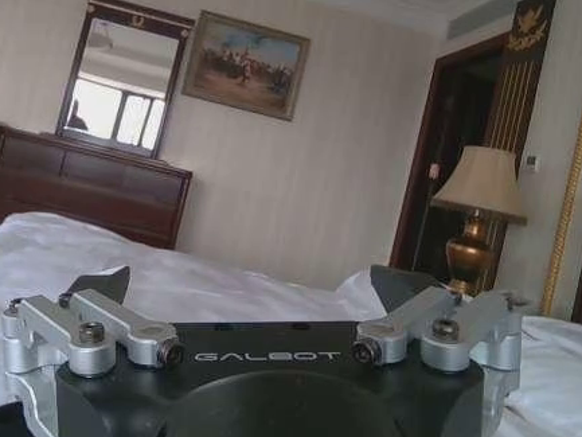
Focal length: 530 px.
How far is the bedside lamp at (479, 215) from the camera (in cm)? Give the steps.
Real span ≈ 56.9 cm
Opposite edges: (467, 147), (488, 266)
Span in pixels = √((488 - 467)² + (266 - 147)²) = 121 px
Distance from the camera = focal length × real span / span in pixels = 530 × 56.9 / 121 = 249.2 cm
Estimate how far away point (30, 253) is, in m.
1.167
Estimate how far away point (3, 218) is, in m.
3.065
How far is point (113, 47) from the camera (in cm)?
358.6
